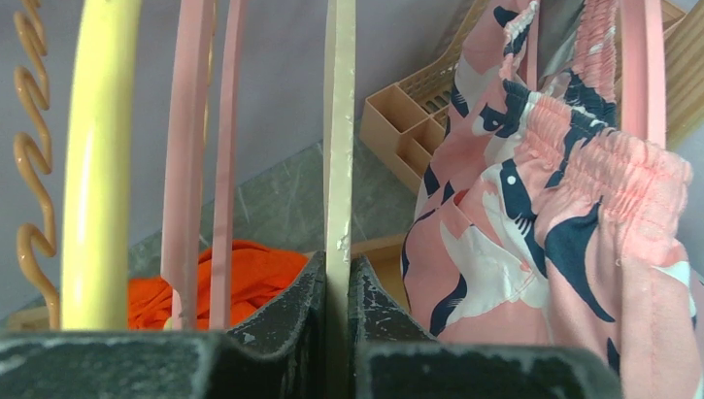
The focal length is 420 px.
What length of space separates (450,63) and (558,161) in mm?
601

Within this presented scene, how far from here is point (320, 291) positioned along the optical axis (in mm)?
105

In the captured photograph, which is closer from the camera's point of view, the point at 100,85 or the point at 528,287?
the point at 100,85

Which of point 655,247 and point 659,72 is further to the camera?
point 659,72

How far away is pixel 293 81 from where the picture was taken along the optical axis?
1.872 feet

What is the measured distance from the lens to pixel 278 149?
0.651m

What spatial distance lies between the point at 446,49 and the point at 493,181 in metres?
0.555

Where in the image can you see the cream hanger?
(339, 121)

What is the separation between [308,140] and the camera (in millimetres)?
685

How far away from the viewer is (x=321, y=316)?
0.317 ft

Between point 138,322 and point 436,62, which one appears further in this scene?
point 436,62

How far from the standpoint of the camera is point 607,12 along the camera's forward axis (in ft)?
0.795

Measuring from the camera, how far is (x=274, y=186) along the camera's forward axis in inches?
25.48

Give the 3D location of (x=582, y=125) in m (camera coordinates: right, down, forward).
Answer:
(0.094, -0.030, 0.169)

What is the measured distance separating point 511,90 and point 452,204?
6.8cm

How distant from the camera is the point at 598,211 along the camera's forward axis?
0.145 m

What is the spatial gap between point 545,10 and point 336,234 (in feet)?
0.831

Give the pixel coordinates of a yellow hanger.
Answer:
(96, 150)

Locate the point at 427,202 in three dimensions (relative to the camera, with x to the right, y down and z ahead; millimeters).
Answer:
(59, 2, 325)
